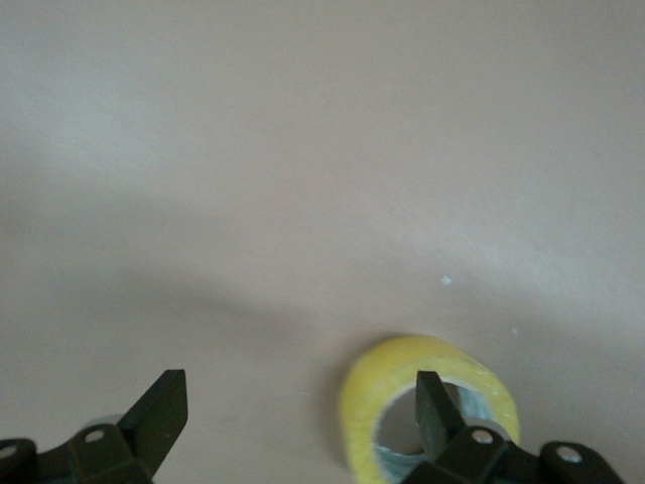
Question: Need depth of the point at [52, 390] from the camera. Roughly is fine.
Answer: ~27 centimeters

Question: Determine the distance from the point at [52, 390] to the point at [277, 185]. Roughly is fine.
Answer: ~21 centimeters

Question: depth from camera for the point at [507, 381]
Roughly is fine.
Answer: ~29 centimeters

Question: What's the depth to the point at [44, 86]? Roughly is fine.
Answer: ~26 centimeters

Question: distance camera the point at [171, 180]
Roughly is fine.
Answer: ~27 centimeters

Question: What depth would a depth sensor at the camera report for the point at [172, 74]? Roughly is fine.
Answer: ~27 centimeters

Question: Estimate the distance that separates the point at [172, 74] and the point at [37, 349]. Roughly is fine.
Answer: ~21 centimeters

